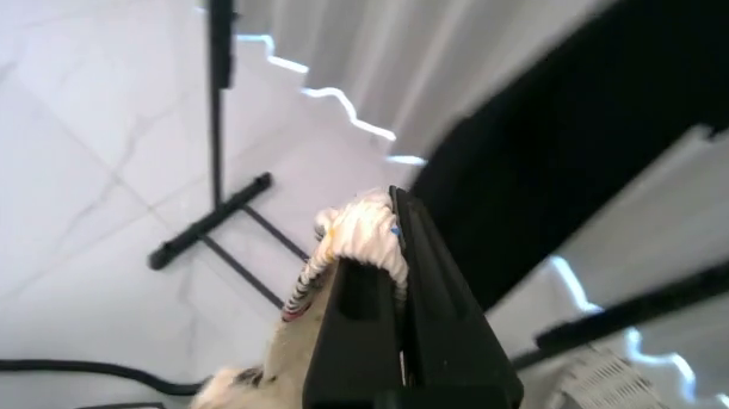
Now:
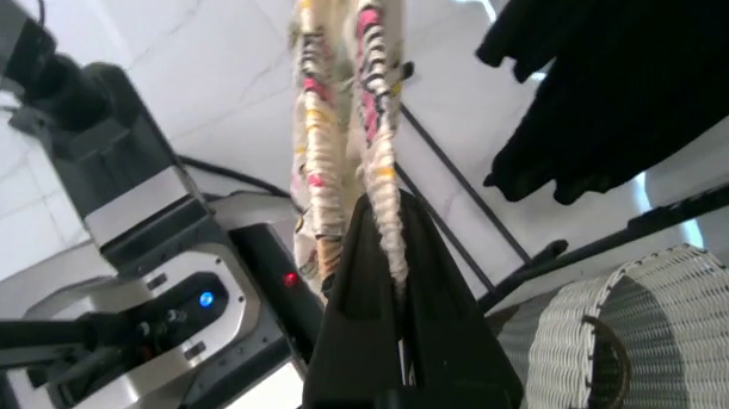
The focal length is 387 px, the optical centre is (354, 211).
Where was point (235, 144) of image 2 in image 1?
[49, 317]
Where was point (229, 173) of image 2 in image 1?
[42, 363]
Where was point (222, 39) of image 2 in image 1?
[19, 178]
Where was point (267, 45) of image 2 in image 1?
[87, 177]
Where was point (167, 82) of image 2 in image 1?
out of view
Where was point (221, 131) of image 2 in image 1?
[24, 304]
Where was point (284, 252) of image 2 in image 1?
out of view
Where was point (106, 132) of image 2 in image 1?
out of view
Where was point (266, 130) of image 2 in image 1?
[95, 287]
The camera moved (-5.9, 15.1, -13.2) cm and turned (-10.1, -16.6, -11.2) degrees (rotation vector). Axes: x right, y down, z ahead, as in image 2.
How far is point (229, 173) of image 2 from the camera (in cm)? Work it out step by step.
In image 1: (42, 363)
Lens distortion: too large to triangulate
Depth by eye ≈ 104.3 cm
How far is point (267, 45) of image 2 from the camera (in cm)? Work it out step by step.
In image 1: (87, 177)
Lens distortion: small
Corrected for the turn = (87, 177) rotated by (10.1, 16.6, 11.2) degrees = (237, 79)
Parallax in y = 79 − 45 = 34 px
Pixels from centre = 79 − 211 = -132 px
Depth = (focal length × move down − pixels from centre × move ahead) ÷ parallax = (387 × 15.1 − (-132) × (-13.2)) ÷ 34 = (5843.7 − 1742.4) ÷ 34 = 4101.3 ÷ 34 = 120.6 cm
